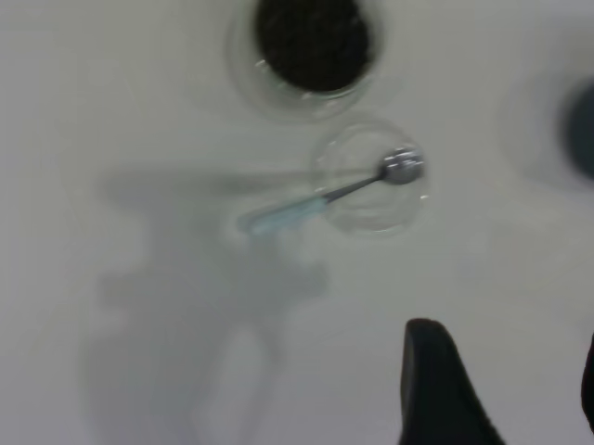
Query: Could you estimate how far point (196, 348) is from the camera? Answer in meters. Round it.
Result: Its depth is about 0.41 meters.
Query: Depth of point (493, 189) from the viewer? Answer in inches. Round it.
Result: Close to 18 inches.
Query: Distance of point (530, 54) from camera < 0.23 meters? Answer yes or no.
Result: no
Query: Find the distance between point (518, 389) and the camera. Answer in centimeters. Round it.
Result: It's about 45 centimeters away.
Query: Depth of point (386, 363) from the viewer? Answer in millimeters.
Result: It's roughly 435 millimeters from the lens.
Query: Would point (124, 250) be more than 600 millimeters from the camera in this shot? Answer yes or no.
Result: no
